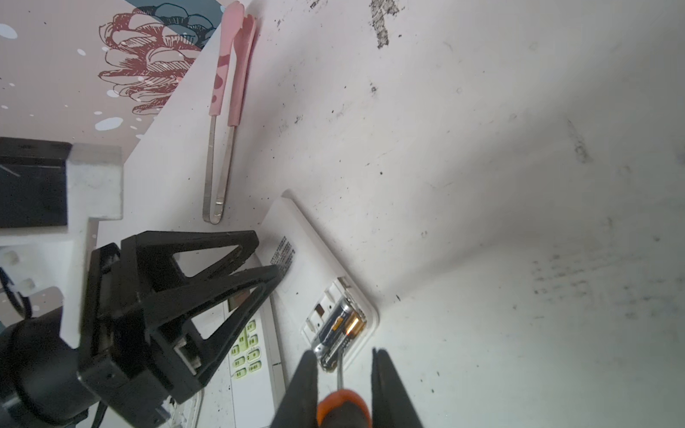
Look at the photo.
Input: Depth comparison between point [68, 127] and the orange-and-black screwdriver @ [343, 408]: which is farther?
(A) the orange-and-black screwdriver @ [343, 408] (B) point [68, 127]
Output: (B)
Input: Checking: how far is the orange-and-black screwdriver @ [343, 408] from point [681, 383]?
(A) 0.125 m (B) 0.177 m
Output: (A)
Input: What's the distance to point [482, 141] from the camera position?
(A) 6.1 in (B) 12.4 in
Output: (A)
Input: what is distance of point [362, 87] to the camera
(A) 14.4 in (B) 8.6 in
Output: (B)
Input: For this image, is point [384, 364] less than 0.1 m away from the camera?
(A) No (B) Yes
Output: (B)
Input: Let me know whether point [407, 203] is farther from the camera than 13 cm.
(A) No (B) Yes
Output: (B)
